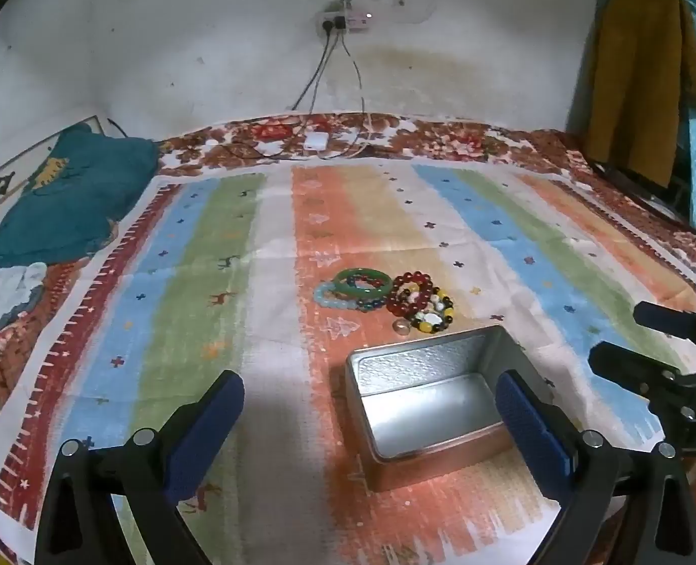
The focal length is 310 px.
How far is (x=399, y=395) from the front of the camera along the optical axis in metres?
0.265

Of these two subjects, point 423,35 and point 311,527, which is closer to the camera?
point 311,527

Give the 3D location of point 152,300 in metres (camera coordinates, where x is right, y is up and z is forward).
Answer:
(-0.266, -0.023, 0.360)

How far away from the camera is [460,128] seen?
3.301 feet

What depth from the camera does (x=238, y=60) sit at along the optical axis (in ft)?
2.703

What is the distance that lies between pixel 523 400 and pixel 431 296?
0.981ft

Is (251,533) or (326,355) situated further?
(326,355)

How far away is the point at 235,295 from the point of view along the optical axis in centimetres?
37.4

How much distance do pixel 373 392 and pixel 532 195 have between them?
2.402ft

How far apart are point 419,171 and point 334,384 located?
65.0cm

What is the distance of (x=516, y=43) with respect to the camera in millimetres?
843

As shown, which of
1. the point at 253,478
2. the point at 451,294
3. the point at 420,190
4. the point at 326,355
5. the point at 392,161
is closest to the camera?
the point at 253,478

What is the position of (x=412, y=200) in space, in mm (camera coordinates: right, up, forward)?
(133, 171, 614)

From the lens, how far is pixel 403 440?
231mm

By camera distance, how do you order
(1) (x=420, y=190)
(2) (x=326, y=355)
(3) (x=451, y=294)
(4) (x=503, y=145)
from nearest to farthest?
1. (2) (x=326, y=355)
2. (3) (x=451, y=294)
3. (1) (x=420, y=190)
4. (4) (x=503, y=145)

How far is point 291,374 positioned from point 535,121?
1.442m

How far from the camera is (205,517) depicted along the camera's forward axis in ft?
0.537

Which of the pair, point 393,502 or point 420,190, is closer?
point 393,502

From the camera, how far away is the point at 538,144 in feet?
3.207

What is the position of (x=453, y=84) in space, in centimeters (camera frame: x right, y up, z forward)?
(39.2, 77.2, 97.0)

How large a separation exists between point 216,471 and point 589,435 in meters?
0.247

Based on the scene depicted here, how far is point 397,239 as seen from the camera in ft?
1.612

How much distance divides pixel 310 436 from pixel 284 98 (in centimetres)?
107.9
